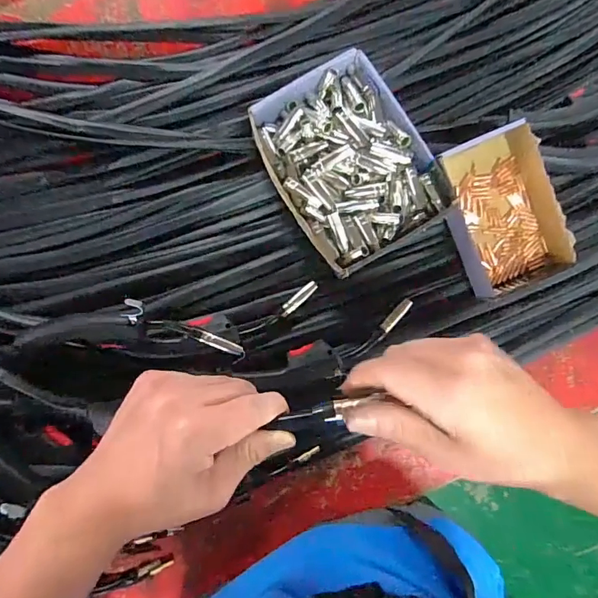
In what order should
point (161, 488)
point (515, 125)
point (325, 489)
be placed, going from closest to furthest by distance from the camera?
point (161, 488), point (515, 125), point (325, 489)

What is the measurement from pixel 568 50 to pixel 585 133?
16.3cm

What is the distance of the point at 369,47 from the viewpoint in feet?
2.27

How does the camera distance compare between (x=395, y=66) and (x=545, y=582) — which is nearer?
(x=395, y=66)

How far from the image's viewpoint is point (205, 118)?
66.9 cm

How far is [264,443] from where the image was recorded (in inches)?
11.91

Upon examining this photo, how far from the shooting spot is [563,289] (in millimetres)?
650

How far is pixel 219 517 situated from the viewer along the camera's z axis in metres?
0.62

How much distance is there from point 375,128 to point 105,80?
0.39m

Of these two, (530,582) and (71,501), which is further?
(530,582)

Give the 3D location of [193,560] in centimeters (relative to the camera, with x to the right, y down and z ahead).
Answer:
(-14.3, 35.7, 62.6)

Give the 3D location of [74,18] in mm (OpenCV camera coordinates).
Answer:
(-337, -422, 689)

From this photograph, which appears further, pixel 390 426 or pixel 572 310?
pixel 572 310

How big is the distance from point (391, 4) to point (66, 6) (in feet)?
1.62

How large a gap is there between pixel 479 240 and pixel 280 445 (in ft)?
1.48

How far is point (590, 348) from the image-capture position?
67.6 cm

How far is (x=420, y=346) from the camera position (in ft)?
0.97

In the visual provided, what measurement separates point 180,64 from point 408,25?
348 millimetres

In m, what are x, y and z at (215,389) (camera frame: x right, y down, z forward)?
(-0.056, 0.060, 0.304)

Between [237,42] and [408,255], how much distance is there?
1.321 ft

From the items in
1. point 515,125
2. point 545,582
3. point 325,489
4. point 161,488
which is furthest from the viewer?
point 545,582

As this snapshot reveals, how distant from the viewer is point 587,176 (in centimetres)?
64.3

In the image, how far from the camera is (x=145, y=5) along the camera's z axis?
70.2cm
